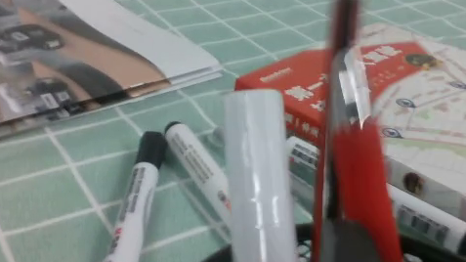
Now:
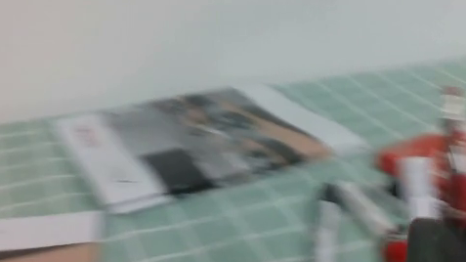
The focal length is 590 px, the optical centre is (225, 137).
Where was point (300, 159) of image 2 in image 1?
[117, 95]
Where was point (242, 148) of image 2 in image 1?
[30, 80]
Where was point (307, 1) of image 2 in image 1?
out of view
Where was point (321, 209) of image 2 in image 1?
[138, 176]
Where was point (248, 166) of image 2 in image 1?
[31, 109]
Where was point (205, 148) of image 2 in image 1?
out of view
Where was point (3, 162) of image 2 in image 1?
out of view
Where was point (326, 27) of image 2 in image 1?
out of view
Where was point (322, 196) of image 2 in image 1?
[141, 154]
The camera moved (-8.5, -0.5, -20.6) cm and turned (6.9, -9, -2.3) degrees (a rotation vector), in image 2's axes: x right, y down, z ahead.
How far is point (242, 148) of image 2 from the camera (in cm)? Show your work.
Same point in image 1: (30, 80)
Lens distortion: small
With the camera's turn undone = (30, 80) rotated by (-6.9, 9, 2.3) degrees = (130, 147)
Parallax in x = 130 - 242 = -112 px
Pixels from centre = 130 - 225 = -95 px
Depth = (focal length × move right - pixels from centre × move ahead) / parallax = (590 × (-8.5) - (-95) × (-20.6)) / (-112) = (-5015 - 1957) / (-112) = -6972 / (-112) = 62.2 cm
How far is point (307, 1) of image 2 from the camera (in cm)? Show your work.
Same point in image 1: out of view, so can't triangulate
Depth by eye ≈ 79.8 cm
